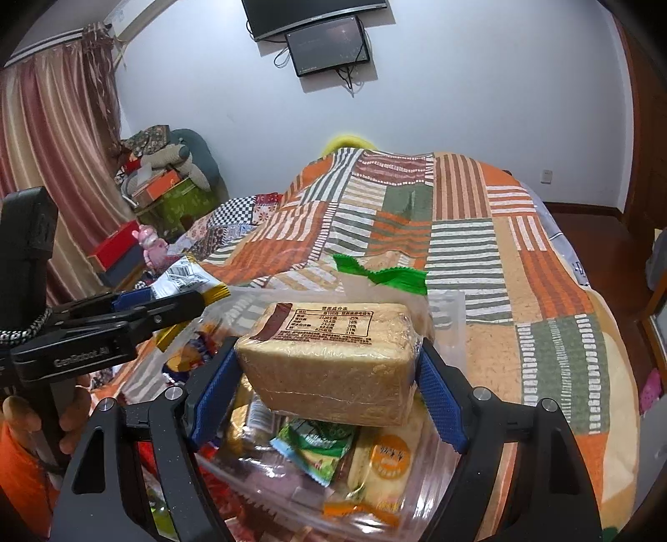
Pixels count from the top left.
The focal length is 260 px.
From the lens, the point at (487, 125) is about 103.8 cm away.
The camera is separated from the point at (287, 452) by 13.1 cm.
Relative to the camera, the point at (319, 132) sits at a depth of 132.2 cm.
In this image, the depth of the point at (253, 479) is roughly 14.8 cm.
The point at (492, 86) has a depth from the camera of 86.9 cm.
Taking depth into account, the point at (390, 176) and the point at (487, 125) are 106.6 cm apart.
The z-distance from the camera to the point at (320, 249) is 46.7 cm.
